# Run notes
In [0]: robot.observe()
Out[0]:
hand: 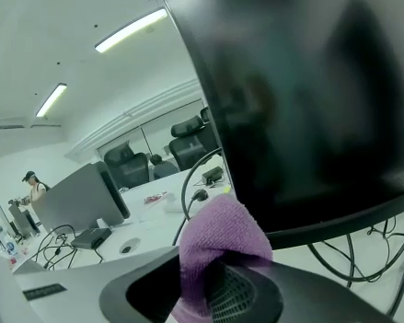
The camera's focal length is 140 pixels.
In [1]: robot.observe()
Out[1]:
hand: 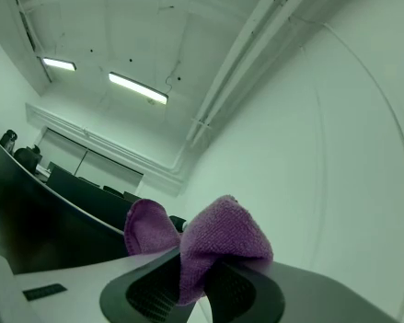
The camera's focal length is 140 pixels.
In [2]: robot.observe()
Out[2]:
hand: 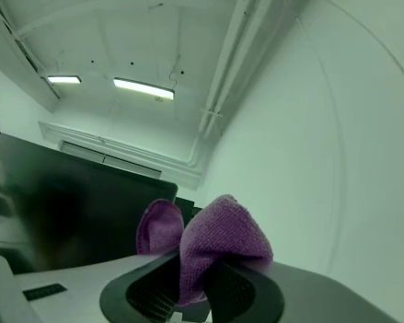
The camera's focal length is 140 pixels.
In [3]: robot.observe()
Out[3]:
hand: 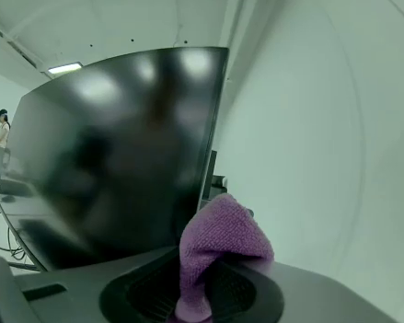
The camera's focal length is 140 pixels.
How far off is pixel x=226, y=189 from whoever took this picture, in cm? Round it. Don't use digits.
one hundred eighty-eight centimetres
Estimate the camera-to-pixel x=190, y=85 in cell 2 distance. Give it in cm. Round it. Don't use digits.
two hundred seventy-two centimetres
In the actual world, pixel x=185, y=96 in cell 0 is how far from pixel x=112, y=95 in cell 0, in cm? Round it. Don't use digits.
one hundred ninety-five centimetres
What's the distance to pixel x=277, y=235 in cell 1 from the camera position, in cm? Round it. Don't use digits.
fifty-one centimetres
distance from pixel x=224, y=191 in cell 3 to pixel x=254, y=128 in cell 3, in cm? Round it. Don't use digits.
ninety-four centimetres
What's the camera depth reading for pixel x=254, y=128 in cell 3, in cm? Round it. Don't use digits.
one hundred forty-two centimetres
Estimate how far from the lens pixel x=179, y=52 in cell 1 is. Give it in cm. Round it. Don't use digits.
two hundred two centimetres
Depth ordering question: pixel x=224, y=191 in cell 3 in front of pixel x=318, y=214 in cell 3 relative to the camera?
no
